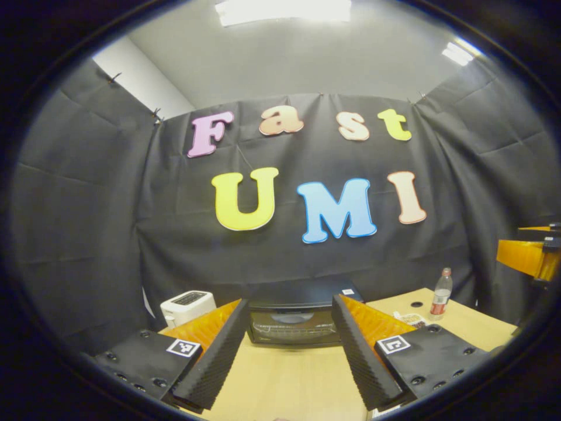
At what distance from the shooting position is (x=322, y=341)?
415mm

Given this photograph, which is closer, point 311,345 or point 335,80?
point 311,345

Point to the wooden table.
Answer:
(291, 386)

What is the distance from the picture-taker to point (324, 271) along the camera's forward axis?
828 millimetres

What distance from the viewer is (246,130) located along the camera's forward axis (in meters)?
1.051

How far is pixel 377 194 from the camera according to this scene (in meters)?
0.893

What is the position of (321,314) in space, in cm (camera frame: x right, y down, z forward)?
(10.7, 31.7, 42.1)

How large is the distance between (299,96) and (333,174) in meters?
0.742

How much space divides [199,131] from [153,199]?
0.585 metres

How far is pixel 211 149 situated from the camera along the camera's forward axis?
1.036m

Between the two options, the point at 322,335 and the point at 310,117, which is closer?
the point at 322,335

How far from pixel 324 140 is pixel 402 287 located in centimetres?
102.7

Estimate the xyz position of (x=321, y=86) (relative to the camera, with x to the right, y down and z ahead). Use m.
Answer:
(0.566, -2.007, 2.053)

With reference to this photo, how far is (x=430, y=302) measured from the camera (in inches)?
18.32

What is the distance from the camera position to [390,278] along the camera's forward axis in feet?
2.524

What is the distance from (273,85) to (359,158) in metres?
2.132

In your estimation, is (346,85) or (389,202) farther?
(346,85)

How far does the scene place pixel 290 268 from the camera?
84.9 centimetres
